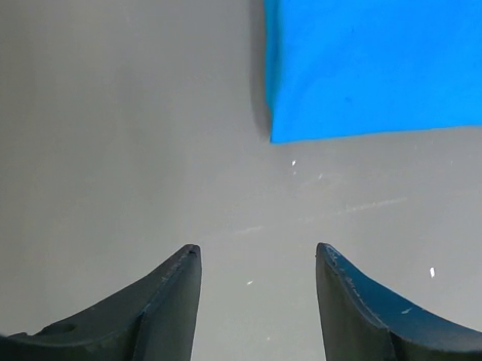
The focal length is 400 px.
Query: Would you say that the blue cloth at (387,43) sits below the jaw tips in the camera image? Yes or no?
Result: No.
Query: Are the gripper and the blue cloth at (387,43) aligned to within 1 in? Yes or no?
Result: No
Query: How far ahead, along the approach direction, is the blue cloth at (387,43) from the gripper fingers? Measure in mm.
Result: Approximately 150 mm.
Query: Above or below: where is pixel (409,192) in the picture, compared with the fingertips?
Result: Above.
